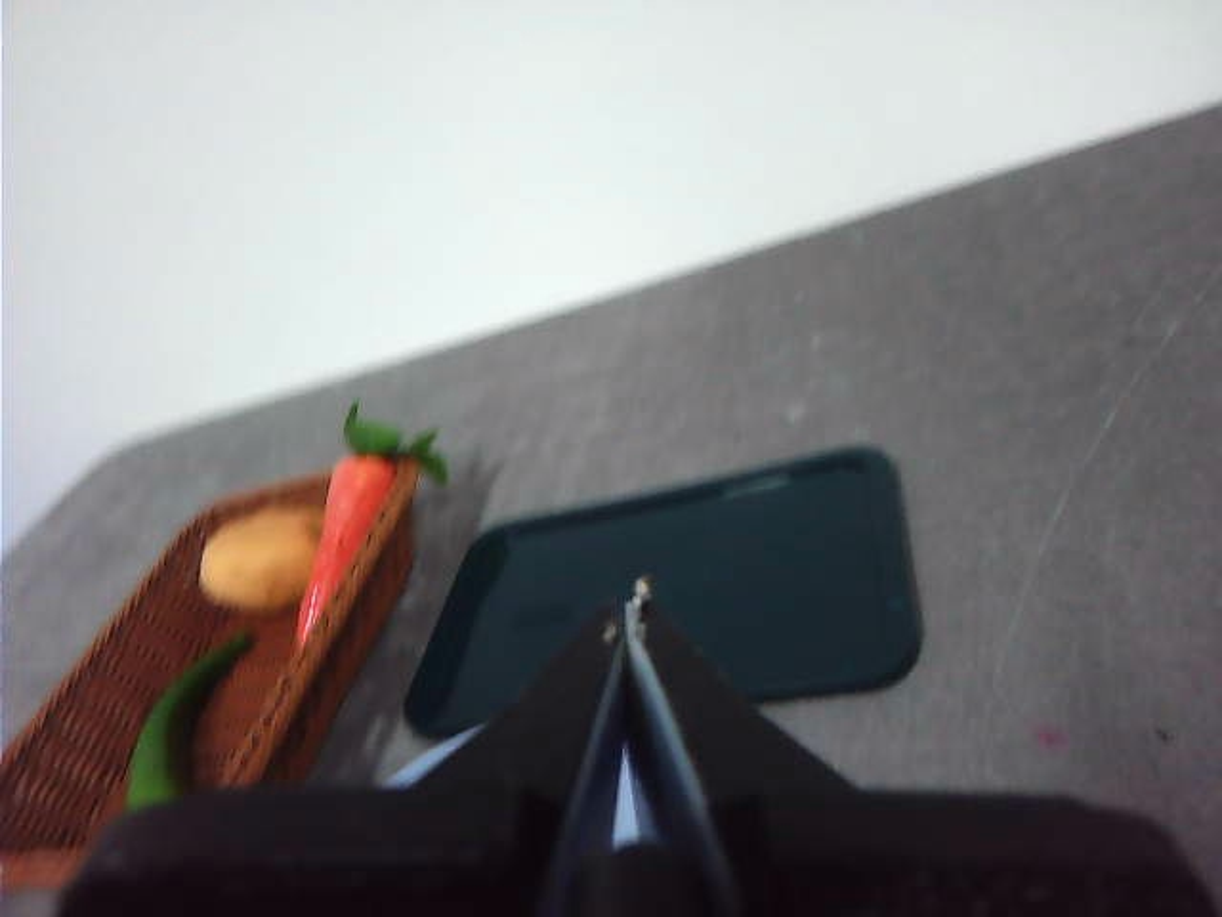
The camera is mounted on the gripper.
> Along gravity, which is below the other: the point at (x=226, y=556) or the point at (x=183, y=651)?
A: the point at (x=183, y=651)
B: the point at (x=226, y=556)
A
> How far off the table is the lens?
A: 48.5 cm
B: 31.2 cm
B
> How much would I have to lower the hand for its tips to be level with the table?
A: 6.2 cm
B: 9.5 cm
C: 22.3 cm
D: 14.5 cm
C
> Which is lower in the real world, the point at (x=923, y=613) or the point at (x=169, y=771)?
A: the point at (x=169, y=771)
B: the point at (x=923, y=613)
B
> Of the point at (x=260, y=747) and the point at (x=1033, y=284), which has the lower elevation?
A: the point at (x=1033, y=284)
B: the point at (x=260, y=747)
A
